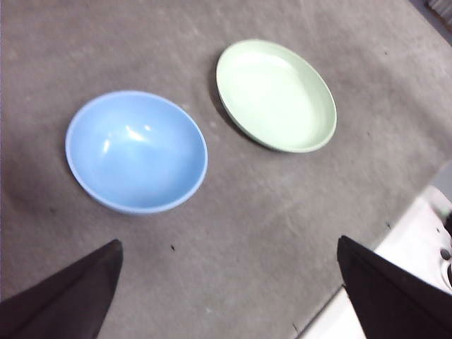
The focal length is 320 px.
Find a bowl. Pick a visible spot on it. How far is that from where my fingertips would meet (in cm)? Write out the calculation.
Where the fingertips would meet: pixel (233, 246), depth ~ 12.3 cm
Bowl: pixel (137, 150), depth ~ 36.8 cm
Ahead = object depth - fingertip depth = 36.8 - 12.3 = 24.5 cm
Right of the fingertips ~ -10.9 cm
Down from the fingertips ~ -5.2 cm
Total distance = sqrt(ahead**2 + right**2 + down**2) = sqrt(24.5**2 + (-10.9)**2 + (-5.2)**2) = 27.3 cm
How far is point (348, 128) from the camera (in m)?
0.542
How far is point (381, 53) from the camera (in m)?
0.698
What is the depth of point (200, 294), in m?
0.332
